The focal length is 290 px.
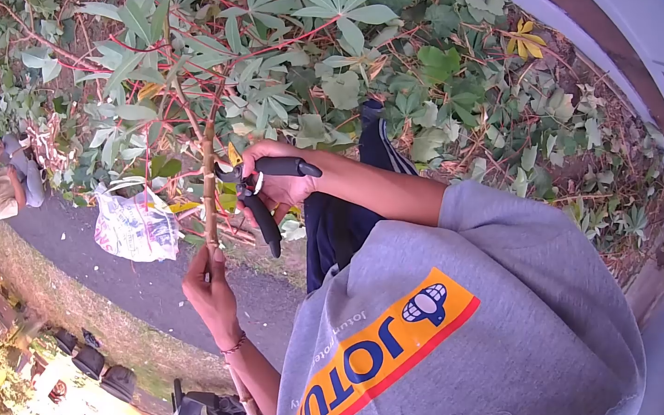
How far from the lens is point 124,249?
1.327 metres

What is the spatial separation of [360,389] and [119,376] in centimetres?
400.2

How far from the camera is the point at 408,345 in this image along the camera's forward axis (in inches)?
8.01

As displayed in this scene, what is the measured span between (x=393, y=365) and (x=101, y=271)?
8.255 feet

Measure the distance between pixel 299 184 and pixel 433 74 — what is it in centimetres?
88.8

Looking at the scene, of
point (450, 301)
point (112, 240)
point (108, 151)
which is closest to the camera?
point (450, 301)

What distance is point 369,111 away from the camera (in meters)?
1.215

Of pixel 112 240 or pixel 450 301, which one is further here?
pixel 112 240

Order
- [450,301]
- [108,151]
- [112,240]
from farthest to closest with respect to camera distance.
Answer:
[112,240], [108,151], [450,301]

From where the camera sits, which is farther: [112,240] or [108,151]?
[112,240]

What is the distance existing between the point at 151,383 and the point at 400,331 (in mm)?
4464

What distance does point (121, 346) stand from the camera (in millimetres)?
2483

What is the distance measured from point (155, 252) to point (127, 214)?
0.927 ft

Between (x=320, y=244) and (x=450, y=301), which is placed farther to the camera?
(x=320, y=244)

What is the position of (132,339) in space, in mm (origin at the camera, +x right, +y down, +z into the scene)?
(-2092, 1458, 2290)

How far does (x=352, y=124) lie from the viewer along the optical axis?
1.221 m

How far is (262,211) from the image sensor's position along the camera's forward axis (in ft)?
1.245

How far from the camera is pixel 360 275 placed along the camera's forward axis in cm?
32.6

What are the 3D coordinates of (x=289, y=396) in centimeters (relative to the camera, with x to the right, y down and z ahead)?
(-4.1, 22.2, 28.1)

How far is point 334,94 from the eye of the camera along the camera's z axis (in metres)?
1.125

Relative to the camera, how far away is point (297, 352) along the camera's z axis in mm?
321

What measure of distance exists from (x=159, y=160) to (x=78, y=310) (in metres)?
3.349

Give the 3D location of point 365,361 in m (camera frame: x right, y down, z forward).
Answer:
(0.032, 0.127, 0.214)
